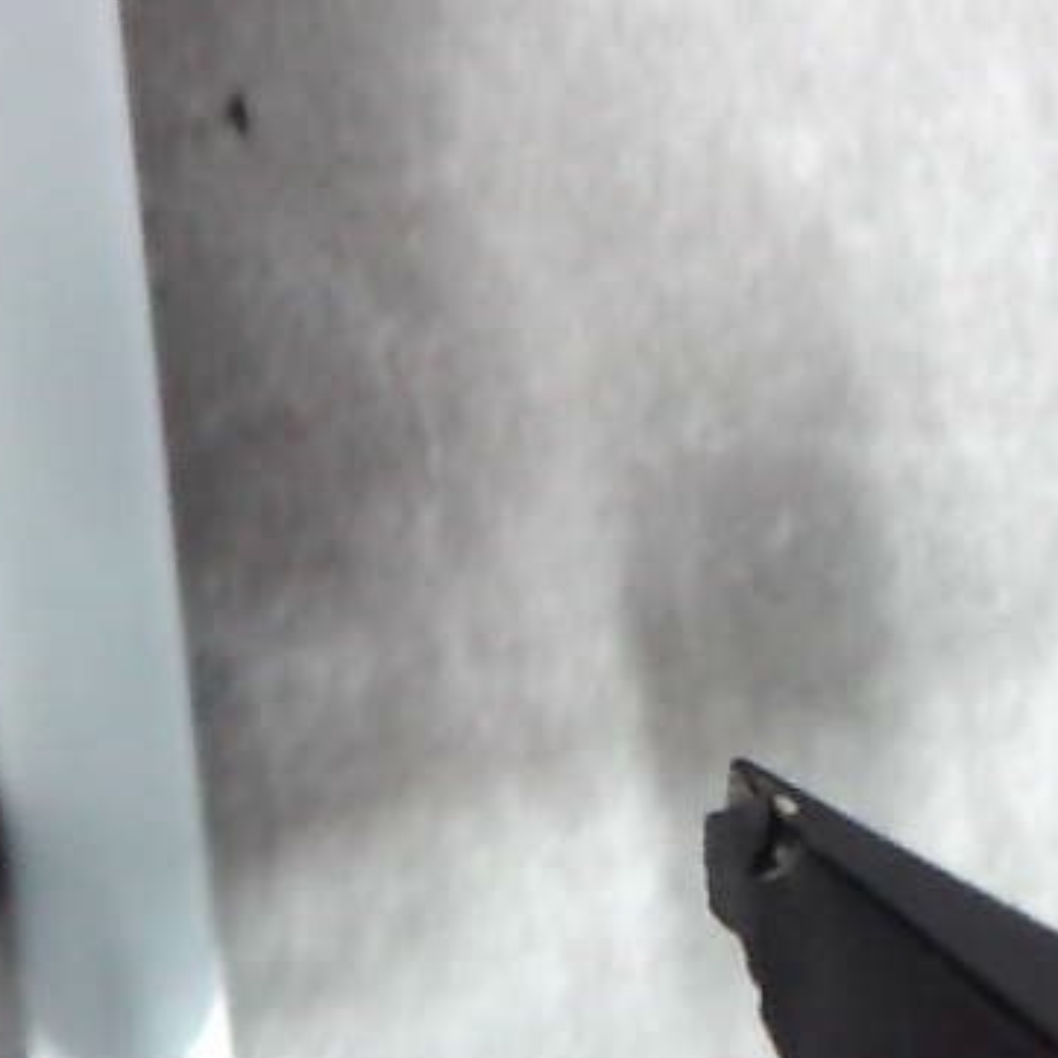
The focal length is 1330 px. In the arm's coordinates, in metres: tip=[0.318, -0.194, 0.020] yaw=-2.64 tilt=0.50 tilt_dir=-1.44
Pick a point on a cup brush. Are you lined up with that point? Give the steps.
Cup brush: at (54, 572)
Where the gripper would land: (336, 801)
Error right in the image ≈ -0.030 m
Error up in the image ≈ 0.023 m
Image right, in the arm's axes = (cos(yaw), sin(yaw)) = (cos(-2.64), sin(-2.64)) = (-0.877, -0.481)
Image up, in the arm's axes = (-sin(yaw), cos(yaw)) = (0.481, -0.877)
Move = error right × image right + error up × image up = -0.030 × (-0.877, -0.481) + 0.023 × (0.481, -0.877) = (0.037, -0.006) m
Target = tip + move = (0.318, -0.194) + (0.037, -0.006) = (0.355, -0.200) m
Distance to move = √(0.037² + (-0.006)²) = 0.037 m
Lined up (within 0.02 m)? 0.037 ≥ 0.02, so no
